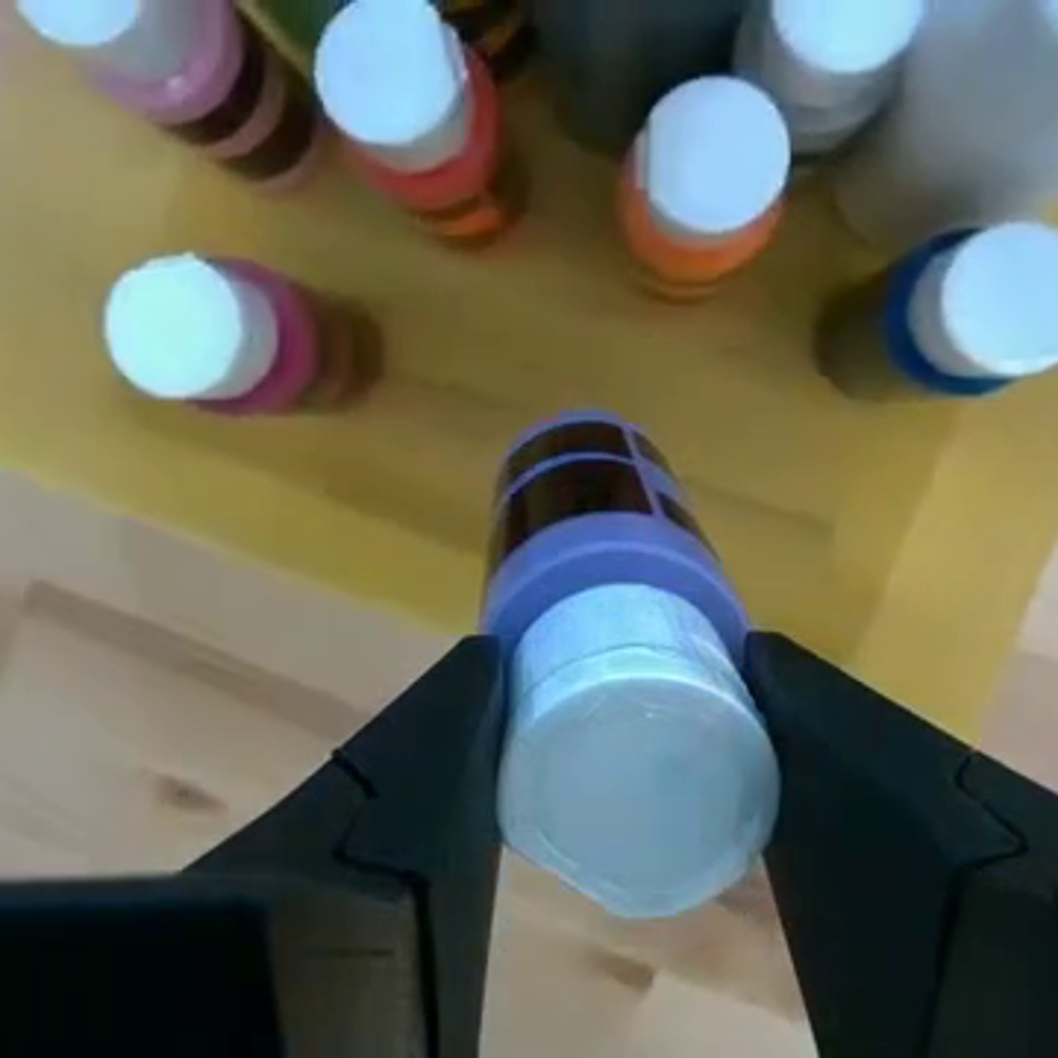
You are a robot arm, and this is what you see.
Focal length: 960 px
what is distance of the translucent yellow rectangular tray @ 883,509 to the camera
27.0 centimeters
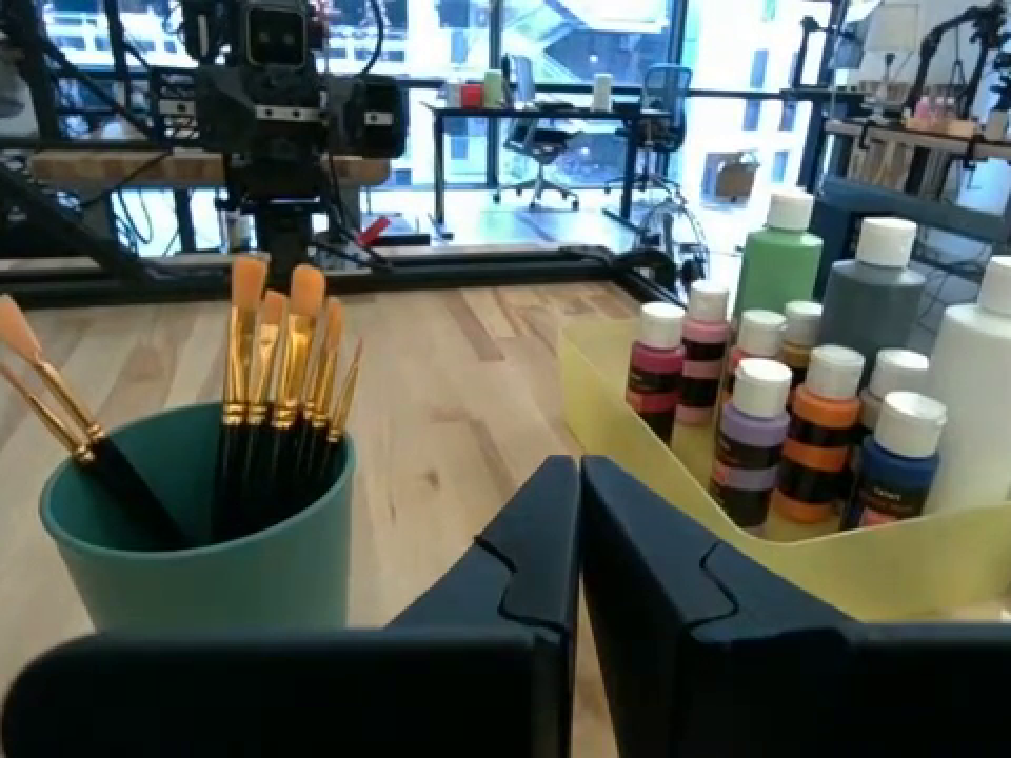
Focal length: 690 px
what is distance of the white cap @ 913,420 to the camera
30.7 centimeters
